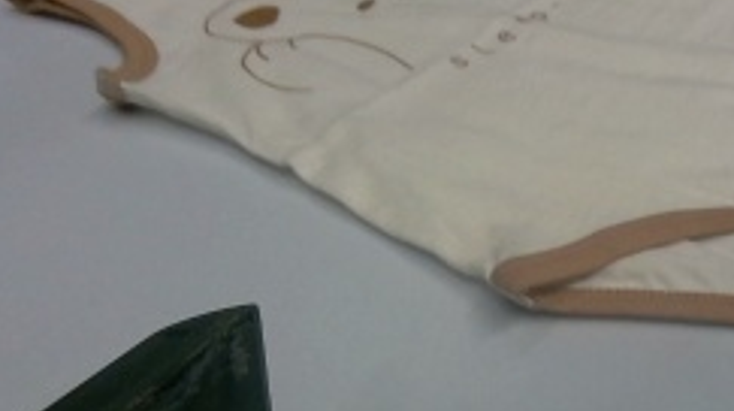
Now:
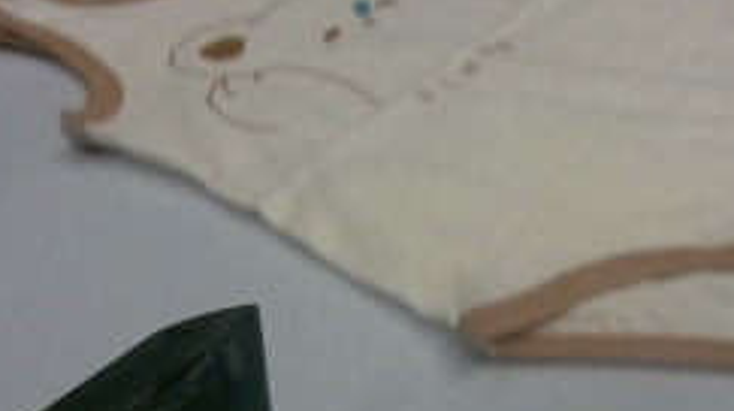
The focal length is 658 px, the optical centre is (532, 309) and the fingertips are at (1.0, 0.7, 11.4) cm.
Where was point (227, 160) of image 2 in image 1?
[259, 119]
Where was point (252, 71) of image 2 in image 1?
[286, 37]
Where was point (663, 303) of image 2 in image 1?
[705, 261]
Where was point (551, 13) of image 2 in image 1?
out of view
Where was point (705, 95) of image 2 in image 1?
out of view
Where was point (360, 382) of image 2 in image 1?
[390, 333]
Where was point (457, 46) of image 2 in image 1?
[492, 16]
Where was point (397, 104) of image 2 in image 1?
[431, 69]
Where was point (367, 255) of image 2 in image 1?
[399, 209]
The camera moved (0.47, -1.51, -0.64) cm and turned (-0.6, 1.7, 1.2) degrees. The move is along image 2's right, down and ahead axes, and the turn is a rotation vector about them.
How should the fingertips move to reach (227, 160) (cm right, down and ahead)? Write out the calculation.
In image 1: (259, 119)
Lens distortion: small
Without the rotation = (259, 119) rotated by (0.6, -1.7, -1.2) degrees = (231, 115)
Disparity in y = 115 - 160 = -45 px
Pixels from centre = 115 - 309 = -194 px
Depth = (focal length · move down - pixels from centre · move ahead) / disparity = (658 · (-1.51) - (-194) · (-0.64)) / (-45) = (-993.58 - 124.16) / (-45) = -1117.74 / (-45) = 24.8 cm
Right of the camera = (x - centre x) · depth / focal length = (227 - 532) · 24.8 / 658 = -11.5 cm
Down from the camera = (y - centre y) · depth / focal length = (160 - 309) · 24.8 / 658 = -5.6 cm
From the fingertips = (right, down, depth) - fingertips = (-11.5, -5.6, 24.8) - (1.0, 0.7, 11.4) = (-12.5, -6.3, 13.4) cm
Between the fingers? no
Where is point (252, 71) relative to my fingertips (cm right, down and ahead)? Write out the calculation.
In image 1: (286, 37)
Lens distortion: small
Without the rotation = (286, 37) rotated by (0.6, -1.7, -1.2) degrees = (257, 31)
Disparity in y = 31 - 71 = -40 px
Pixels from centre = 31 - 309 = -278 px
Depth = (focal length · move down - pixels from centre · move ahead) / disparity = (658 · (-1.51) - (-278) · (-0.64)) / (-40) = (-993.58 - 177.92) / (-40) = -1171.5 / (-40) = 29.3 cm
Right of the camera ≈ -12.5 cm
Down from the camera ≈ -10.7 cm
From the fingertips = (right, down, depth) - fingertips = (-12.5, -10.7, 29.3) - (1.0, 0.7, 11.4) = (-13.5, -11.4, 17.9) cm
Between the fingers? no
